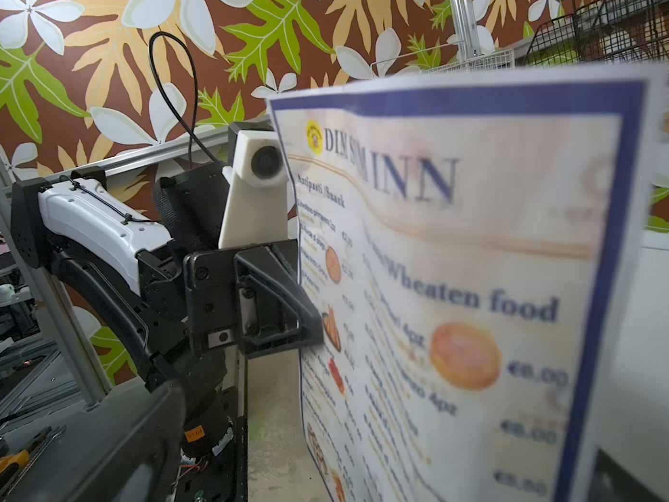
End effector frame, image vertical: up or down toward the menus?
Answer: up
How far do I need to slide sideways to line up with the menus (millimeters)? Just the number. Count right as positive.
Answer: 21
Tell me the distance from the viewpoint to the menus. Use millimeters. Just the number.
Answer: 53
